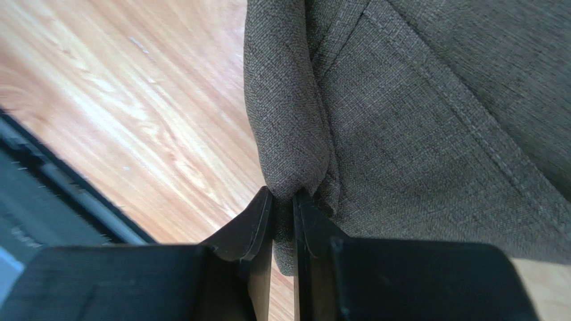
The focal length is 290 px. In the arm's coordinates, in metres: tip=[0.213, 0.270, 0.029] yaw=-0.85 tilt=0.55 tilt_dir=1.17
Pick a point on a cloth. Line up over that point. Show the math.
Cloth: pixel (407, 92)
Spot straight below the gripper: (280, 192)
Error right in the picture ≈ 0.055 m
Error up in the picture ≈ 0.052 m
Picture right, in the arm's axes = (cos(yaw), sin(yaw)) = (cos(-0.85), sin(-0.85)) = (0.660, -0.751)
Picture up, in the arm's axes = (-sin(yaw), cos(yaw)) = (0.751, 0.660)
Move = error right * picture right + error up * picture up = 0.055 * (0.660, -0.751) + 0.052 * (0.751, 0.660) = (0.075, -0.007) m
Goal = tip + move = (0.213, 0.270) + (0.075, -0.007) = (0.288, 0.263) m
Distance to move = sqrt(0.075^2 + (-0.007)^2) = 0.075 m
Already lined up (within 0.02 m)? 0.075 >= 0.02, so no
